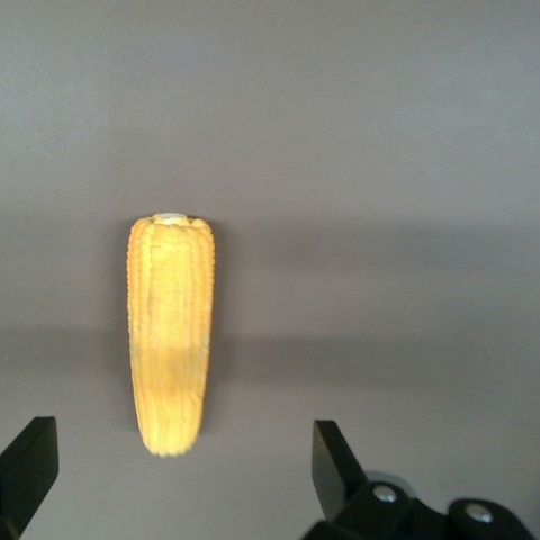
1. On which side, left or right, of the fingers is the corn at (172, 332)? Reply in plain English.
The corn at (172, 332) lies to the gripper's left.
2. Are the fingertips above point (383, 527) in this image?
Yes.
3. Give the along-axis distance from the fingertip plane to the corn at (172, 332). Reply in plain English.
Projected onto the approach axis, the distance from the fingertips to the corn at (172, 332) comes to 8.8 cm.
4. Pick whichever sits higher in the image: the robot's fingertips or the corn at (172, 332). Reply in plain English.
The corn at (172, 332) is higher in the image.
